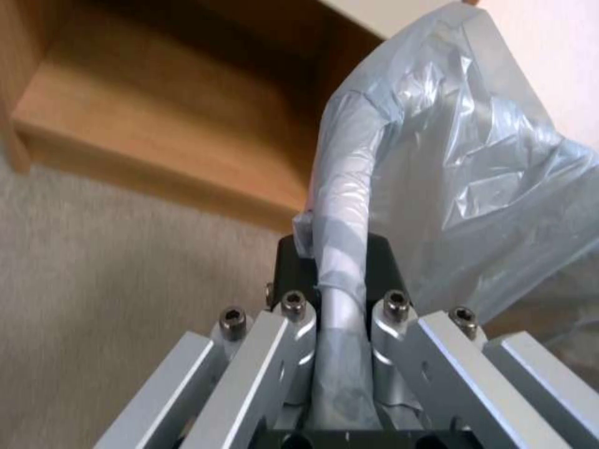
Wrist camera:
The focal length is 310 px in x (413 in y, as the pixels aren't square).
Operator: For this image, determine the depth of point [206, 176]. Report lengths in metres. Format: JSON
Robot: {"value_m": 0.385}
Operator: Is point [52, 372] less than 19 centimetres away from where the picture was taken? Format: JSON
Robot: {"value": false}
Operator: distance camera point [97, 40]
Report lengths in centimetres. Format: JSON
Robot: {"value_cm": 39.7}
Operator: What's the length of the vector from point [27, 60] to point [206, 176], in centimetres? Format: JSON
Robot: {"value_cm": 20.1}
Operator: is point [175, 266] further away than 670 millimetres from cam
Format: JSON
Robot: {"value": false}
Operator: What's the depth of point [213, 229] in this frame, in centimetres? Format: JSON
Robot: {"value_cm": 43.5}
